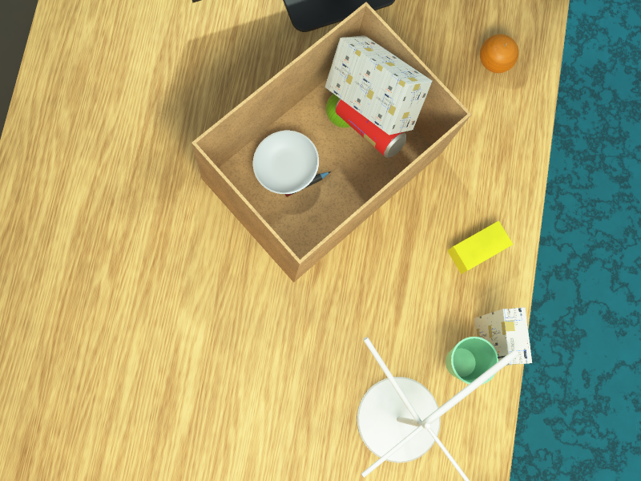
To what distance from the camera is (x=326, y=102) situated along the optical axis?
59.12 inches

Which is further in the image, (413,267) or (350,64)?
(413,267)

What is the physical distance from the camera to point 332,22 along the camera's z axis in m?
1.527

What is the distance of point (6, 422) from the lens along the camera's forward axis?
1352mm

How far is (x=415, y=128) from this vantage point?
59.27 inches

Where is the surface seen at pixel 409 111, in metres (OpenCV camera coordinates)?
(0.147, -0.212, 1.283)

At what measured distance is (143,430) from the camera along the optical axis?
1.367 meters

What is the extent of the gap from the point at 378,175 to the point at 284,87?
0.846ft

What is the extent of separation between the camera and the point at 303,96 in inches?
58.63

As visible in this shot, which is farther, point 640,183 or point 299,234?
point 640,183

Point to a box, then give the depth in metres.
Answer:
(377,84), 1.277 metres

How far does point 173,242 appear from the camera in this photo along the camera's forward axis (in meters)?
1.432

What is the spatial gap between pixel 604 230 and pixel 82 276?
1.566m

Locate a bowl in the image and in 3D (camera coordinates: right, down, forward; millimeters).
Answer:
[285, 162], at (-65, -147, 1465)

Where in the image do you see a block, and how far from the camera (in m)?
(480,247), 1.424 m

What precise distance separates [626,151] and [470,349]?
4.257 feet

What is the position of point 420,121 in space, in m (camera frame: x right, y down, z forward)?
(0.187, -0.223, 1.465)

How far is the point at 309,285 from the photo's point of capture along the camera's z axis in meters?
1.436

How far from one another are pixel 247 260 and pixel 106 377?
12.75 inches

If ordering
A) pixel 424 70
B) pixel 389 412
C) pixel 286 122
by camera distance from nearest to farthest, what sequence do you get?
pixel 424 70, pixel 389 412, pixel 286 122
